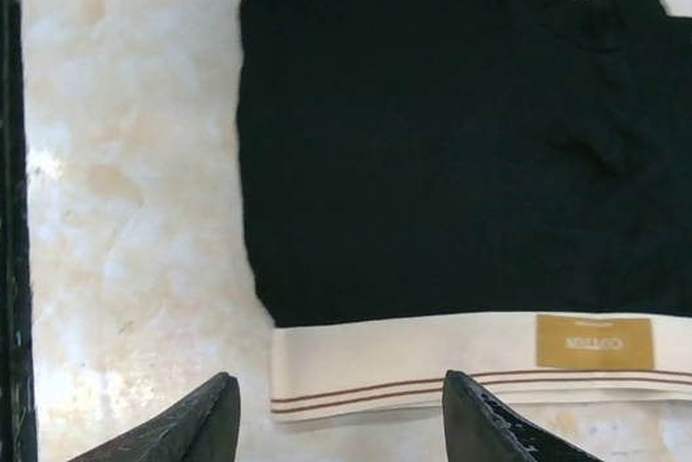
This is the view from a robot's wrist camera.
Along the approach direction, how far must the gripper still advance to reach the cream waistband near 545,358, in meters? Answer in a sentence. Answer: The along-axis distance from the fingertips to the cream waistband near 545,358 works out to 0.064m.
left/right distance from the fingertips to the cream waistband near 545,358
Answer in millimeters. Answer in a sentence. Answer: The side-to-side move that centers the gripper on the cream waistband near 545,358 is 88mm right.
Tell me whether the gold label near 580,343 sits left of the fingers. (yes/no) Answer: No
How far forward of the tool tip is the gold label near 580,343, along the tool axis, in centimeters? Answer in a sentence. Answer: The gold label near 580,343 lies ahead of the gripper tips, along the gripper axis, by 7.1cm.
